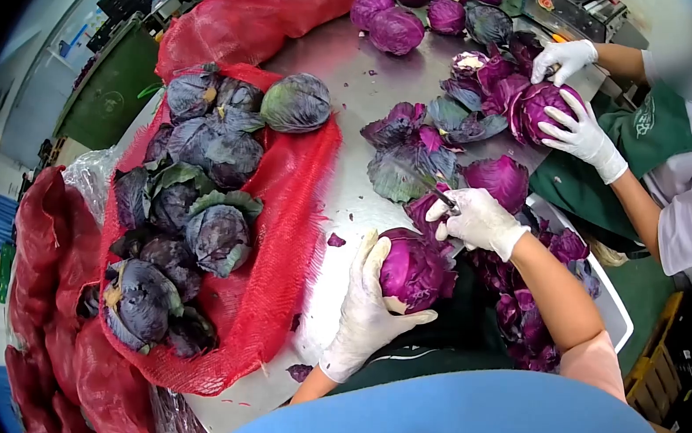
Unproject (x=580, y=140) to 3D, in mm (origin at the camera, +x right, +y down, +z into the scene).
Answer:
(399, -144, 325)

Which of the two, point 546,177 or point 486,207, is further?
point 546,177

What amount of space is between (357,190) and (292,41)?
1.918 feet

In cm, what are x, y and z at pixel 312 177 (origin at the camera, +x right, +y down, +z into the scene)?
(-6.2, -7.2, 49.6)

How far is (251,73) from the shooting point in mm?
516

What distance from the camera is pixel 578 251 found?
1.666 ft

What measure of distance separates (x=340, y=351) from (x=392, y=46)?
633mm

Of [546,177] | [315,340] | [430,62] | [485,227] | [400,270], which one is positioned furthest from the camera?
[430,62]

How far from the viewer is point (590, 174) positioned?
0.411 m

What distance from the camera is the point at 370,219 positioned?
0.493 metres

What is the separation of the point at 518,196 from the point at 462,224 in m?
0.182

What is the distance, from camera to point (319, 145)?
527mm

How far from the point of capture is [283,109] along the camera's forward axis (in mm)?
485

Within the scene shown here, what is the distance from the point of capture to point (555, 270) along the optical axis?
0.252 meters

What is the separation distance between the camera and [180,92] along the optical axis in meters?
0.463

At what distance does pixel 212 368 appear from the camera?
1.268ft

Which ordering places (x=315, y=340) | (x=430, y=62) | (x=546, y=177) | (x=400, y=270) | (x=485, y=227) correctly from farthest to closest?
(x=430, y=62), (x=546, y=177), (x=315, y=340), (x=400, y=270), (x=485, y=227)

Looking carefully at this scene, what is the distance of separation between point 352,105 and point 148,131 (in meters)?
0.516

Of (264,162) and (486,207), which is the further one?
(264,162)

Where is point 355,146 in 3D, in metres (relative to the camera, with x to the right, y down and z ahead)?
(0.018, -0.145, 0.547)

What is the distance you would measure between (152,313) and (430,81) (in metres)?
0.713

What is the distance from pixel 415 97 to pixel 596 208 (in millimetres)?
489
